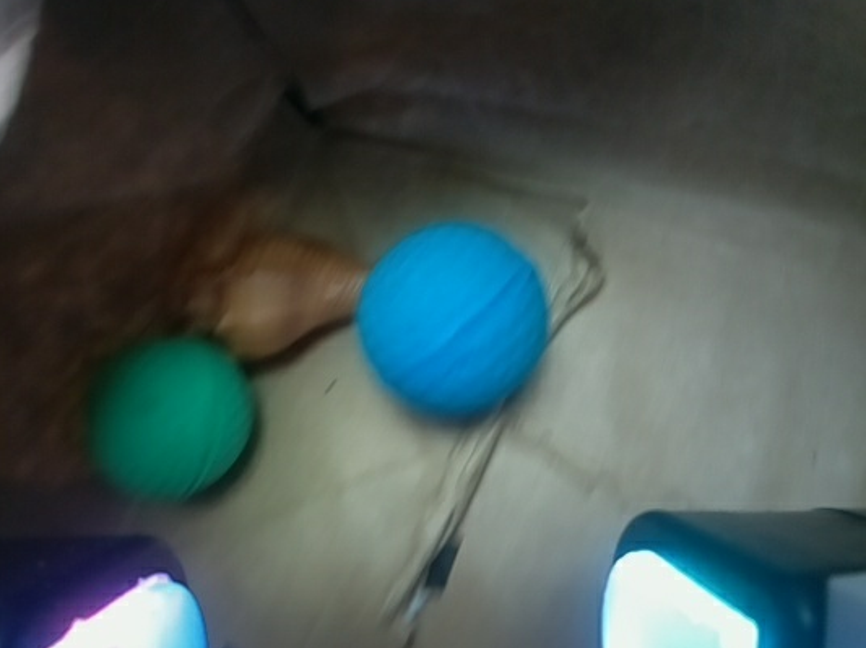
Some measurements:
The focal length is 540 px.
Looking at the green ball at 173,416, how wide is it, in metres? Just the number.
0.040
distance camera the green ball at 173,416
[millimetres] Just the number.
124
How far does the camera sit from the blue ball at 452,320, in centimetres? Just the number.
10.3
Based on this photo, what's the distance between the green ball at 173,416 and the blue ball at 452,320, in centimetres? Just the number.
6.9
